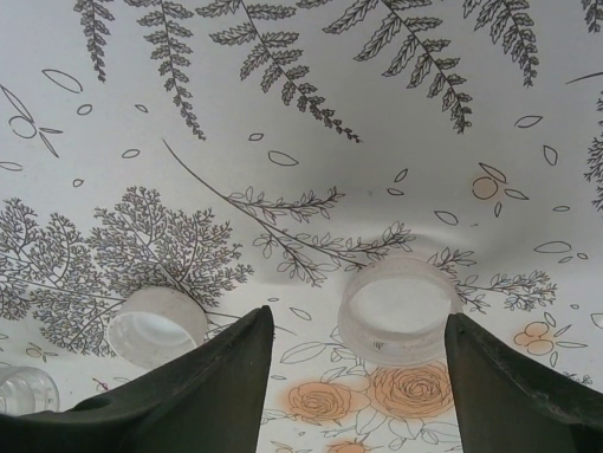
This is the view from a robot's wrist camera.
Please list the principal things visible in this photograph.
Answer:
Round white and translucent plastic pieces, a botanical-print surface, black gripper fingers
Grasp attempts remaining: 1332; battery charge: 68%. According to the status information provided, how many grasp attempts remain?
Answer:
1332 grasp attempts
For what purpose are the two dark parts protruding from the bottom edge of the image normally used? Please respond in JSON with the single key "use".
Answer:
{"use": "grasping and holding objects"}
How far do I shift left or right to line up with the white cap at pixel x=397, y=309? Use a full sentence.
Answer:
The off-center distance of the white cap at pixel x=397, y=309 from the gripper centerline is 1.3 cm right.
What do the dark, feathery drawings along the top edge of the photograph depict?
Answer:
They depict fern fronds.
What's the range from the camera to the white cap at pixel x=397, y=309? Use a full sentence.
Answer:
In camera coordinates, the white cap at pixel x=397, y=309 has a depth of 16.2 cm.
